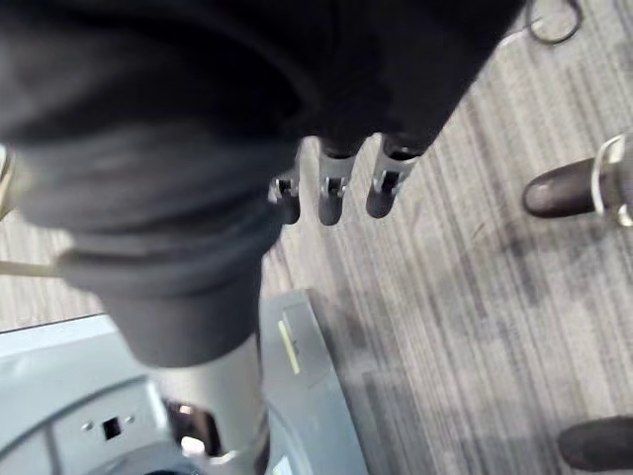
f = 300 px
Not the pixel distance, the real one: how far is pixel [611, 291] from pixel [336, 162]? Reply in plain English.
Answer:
Roughly 51.0 cm in a straight line.
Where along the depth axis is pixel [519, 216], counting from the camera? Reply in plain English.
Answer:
I'd estimate 46.6 cm.
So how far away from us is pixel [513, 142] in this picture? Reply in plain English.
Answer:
Maybe 46.3 cm.
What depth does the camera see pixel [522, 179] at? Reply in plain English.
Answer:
I'd estimate 46.1 cm.
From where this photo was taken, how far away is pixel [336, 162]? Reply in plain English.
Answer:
13.4 cm, roughly.
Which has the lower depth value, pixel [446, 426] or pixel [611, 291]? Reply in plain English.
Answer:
Pixel [611, 291] is closer.
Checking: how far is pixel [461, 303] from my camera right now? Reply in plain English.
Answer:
About 51.6 cm.
